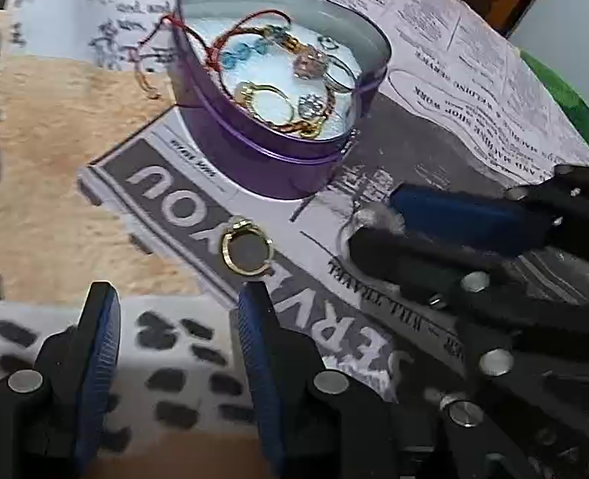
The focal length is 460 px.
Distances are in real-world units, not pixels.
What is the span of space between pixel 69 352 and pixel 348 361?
0.09 m

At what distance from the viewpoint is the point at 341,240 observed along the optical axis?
17.4cm

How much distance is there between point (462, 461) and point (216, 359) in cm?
7.9

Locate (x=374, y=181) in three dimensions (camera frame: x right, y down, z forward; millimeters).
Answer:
(35, -24, 192)

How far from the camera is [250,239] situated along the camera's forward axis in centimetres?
16.4

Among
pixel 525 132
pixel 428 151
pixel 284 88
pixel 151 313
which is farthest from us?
pixel 525 132

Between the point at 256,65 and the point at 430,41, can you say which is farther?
the point at 430,41

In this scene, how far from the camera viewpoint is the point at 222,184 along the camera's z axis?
17.3 cm

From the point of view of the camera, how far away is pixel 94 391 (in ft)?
0.27

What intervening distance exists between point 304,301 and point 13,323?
94mm

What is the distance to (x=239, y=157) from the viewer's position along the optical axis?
6.53 inches

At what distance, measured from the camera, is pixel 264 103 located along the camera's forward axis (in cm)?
17.3

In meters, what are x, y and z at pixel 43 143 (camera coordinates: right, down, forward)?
(-0.086, -0.033, 0.138)

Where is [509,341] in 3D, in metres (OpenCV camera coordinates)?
(0.054, 0.026, 0.102)

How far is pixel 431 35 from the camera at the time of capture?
0.870 feet

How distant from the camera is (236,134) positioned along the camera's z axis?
0.16 m

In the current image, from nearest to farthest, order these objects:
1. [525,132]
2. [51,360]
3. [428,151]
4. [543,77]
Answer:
1. [51,360]
2. [428,151]
3. [525,132]
4. [543,77]

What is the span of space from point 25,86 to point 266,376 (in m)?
0.14

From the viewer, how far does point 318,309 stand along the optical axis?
0.16m

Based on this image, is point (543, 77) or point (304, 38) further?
point (543, 77)

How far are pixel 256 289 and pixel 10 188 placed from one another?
3.18 inches

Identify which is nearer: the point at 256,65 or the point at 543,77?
the point at 256,65

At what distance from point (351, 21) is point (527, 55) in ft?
0.70
